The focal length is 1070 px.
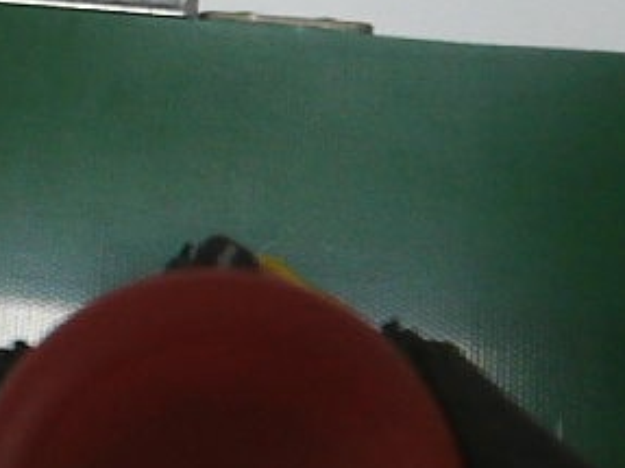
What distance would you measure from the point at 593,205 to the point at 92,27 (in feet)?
0.321

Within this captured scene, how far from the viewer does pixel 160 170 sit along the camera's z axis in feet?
0.636

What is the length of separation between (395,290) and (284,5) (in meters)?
0.104

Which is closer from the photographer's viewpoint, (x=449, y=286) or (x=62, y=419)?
(x=62, y=419)

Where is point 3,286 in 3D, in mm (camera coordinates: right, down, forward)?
(-56, 10, 188)

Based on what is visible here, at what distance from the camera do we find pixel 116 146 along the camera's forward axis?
0.193 meters

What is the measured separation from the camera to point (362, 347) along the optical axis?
95 millimetres

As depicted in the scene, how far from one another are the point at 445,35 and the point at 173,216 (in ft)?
0.365

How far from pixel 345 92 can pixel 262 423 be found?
118 mm

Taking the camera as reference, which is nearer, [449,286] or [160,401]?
[160,401]

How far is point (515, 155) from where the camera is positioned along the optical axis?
20.1 centimetres

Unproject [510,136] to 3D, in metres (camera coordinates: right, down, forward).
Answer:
(0.036, -0.018, 0.201)

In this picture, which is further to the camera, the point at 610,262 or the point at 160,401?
the point at 610,262

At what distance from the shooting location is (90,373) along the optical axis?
0.296 ft

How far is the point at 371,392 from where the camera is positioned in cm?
9.3

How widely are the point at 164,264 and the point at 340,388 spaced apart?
0.105 metres

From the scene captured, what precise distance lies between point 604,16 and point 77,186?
0.508 feet

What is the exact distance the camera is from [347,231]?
19.6 centimetres

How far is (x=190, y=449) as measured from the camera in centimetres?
9.0

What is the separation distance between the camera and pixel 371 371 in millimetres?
94

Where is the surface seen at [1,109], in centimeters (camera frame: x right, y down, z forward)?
(-5.7, -2.3, 19.2)
